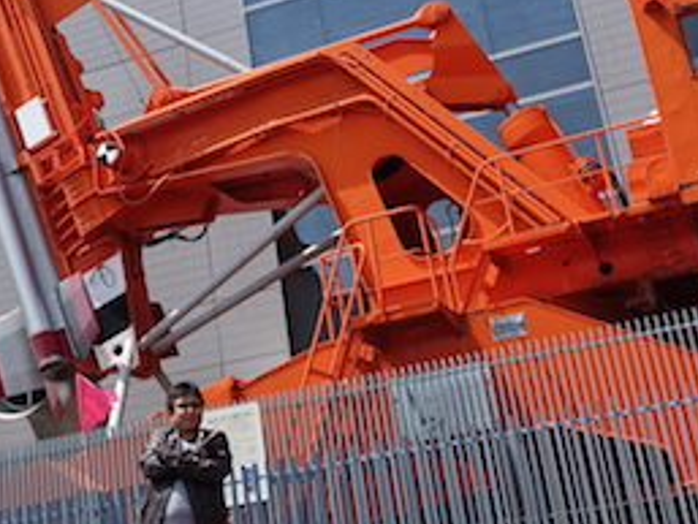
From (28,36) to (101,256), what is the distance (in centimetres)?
286

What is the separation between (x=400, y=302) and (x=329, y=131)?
189 cm

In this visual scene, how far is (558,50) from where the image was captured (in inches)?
735

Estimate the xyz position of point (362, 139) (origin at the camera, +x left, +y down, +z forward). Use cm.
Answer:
(-13, -119, 1165)

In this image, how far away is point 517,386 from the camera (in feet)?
33.5

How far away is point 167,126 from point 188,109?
1.09 feet

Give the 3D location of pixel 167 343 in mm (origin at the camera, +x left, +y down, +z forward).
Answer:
(2027, 902, 13321)

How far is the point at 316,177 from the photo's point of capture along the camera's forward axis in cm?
1194

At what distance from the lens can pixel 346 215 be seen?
11575 millimetres

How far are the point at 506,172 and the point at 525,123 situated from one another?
3.07ft

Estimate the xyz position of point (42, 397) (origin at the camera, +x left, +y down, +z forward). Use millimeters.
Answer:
(4196, 1856, 16290)

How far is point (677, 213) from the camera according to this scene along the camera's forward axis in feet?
34.3

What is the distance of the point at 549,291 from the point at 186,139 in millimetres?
4134

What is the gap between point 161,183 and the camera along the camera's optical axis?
12486mm

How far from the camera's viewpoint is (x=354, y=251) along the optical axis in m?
11.2

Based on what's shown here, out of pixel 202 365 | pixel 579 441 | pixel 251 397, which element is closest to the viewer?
pixel 579 441

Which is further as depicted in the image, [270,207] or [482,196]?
[270,207]

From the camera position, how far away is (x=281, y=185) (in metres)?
12.9

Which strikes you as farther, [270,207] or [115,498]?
[270,207]

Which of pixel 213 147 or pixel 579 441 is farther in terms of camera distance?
pixel 213 147

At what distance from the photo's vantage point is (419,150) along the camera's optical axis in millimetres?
11388

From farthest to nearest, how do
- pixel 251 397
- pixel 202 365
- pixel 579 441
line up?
pixel 202 365 → pixel 251 397 → pixel 579 441

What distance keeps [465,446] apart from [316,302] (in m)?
8.64
